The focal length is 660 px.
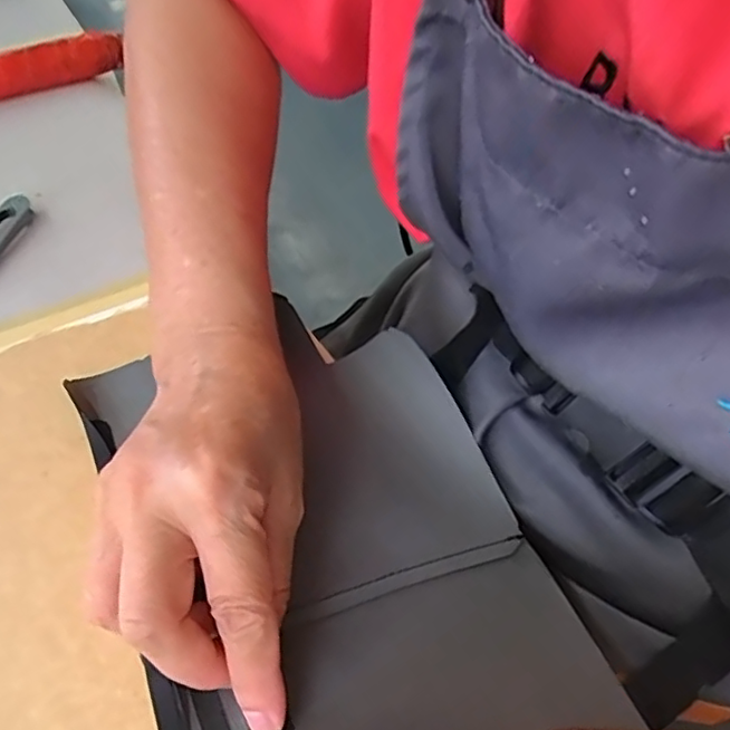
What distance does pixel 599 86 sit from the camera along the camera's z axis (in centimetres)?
21.5

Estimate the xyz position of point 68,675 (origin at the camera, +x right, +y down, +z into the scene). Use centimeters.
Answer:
(-11.0, 11.6, 21.6)

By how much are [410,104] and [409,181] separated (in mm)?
28

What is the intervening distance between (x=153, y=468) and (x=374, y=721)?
122 millimetres

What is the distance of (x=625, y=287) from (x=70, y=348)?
0.816ft

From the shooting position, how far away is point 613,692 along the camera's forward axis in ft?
0.817

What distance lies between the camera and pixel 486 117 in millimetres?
209

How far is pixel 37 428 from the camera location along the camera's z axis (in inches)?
11.26

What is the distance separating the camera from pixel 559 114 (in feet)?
0.587

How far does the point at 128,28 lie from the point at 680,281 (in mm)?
269

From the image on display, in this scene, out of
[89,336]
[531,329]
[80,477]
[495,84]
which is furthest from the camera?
[89,336]

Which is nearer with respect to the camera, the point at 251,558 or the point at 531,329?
the point at 251,558

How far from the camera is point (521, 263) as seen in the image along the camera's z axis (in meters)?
0.228

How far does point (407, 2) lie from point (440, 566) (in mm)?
215

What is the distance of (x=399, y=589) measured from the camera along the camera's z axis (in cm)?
25.5

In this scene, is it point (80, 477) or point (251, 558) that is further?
point (80, 477)

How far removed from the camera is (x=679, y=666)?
0.283 m

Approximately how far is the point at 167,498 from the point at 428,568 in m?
0.115

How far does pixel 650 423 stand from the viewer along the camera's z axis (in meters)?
0.227

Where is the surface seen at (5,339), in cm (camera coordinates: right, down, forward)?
(-18.2, -1.2, 31.4)

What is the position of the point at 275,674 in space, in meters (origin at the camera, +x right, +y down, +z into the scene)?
(-0.030, 0.103, 0.202)

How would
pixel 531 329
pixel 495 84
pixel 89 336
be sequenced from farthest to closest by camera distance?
pixel 89 336
pixel 531 329
pixel 495 84

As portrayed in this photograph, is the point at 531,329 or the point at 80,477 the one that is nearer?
the point at 531,329
